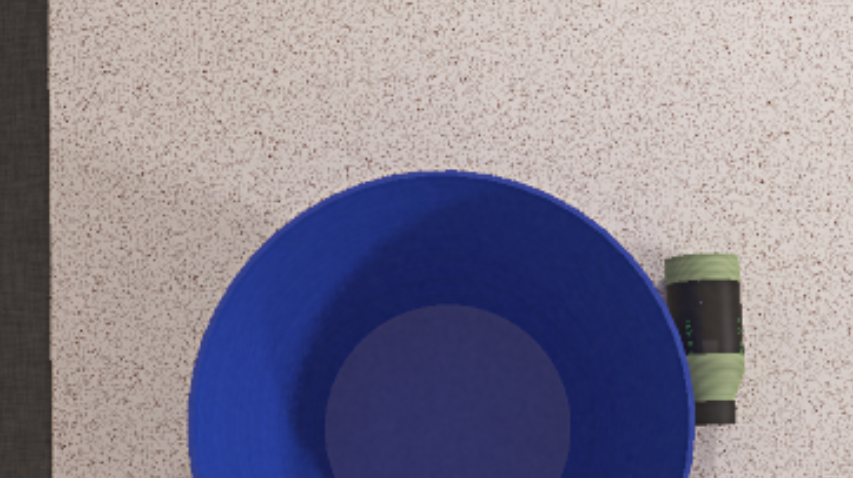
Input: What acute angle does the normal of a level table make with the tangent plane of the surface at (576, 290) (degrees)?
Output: 22
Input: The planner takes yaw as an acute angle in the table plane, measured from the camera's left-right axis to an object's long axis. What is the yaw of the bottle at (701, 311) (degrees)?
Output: 89
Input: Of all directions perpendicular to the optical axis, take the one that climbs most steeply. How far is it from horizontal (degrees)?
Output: 11
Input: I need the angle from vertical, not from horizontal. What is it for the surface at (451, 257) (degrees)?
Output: 24
